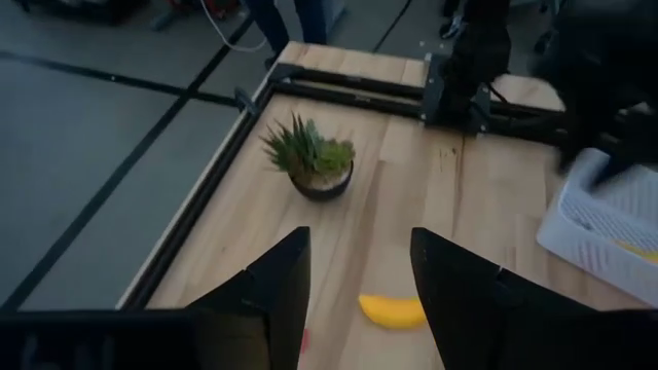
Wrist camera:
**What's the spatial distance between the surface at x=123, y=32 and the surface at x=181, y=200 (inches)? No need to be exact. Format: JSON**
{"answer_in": 70}

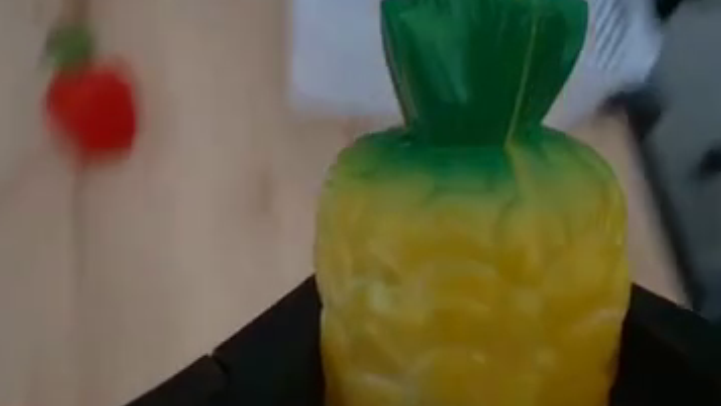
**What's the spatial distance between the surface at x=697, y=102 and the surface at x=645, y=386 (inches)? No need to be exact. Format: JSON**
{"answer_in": 68}

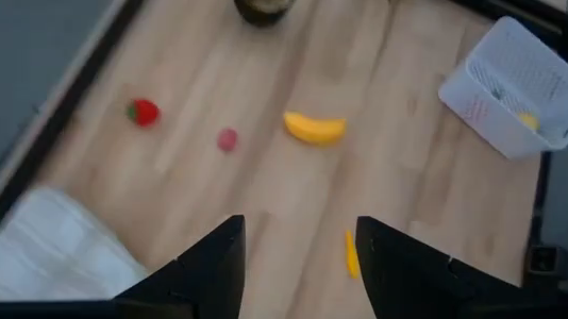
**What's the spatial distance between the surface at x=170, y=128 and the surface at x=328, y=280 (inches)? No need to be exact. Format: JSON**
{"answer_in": 12}

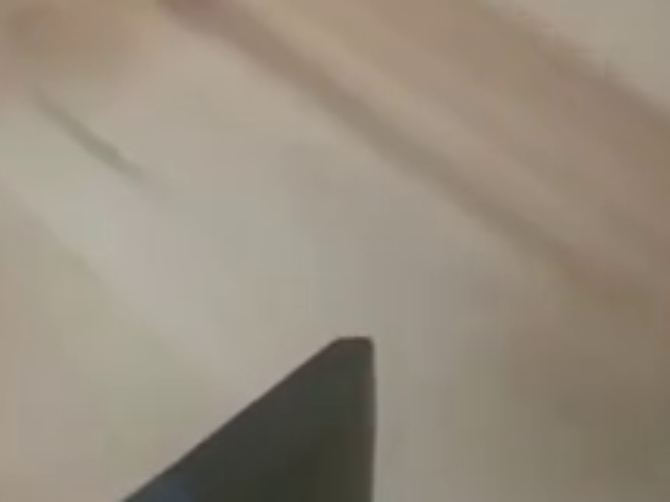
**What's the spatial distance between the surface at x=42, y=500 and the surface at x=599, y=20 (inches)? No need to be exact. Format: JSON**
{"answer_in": 4}

